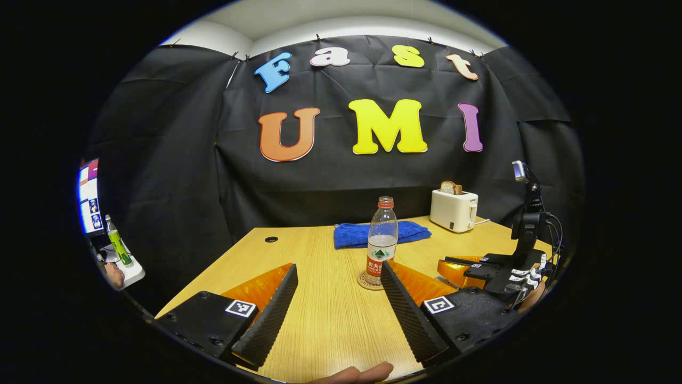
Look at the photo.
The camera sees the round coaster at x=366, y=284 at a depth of 0.32 m.
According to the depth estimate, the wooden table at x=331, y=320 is 0.22 m from the camera.
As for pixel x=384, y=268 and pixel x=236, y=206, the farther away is pixel x=236, y=206.
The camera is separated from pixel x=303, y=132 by 0.66 m.
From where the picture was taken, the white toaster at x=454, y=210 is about 0.54 m away.
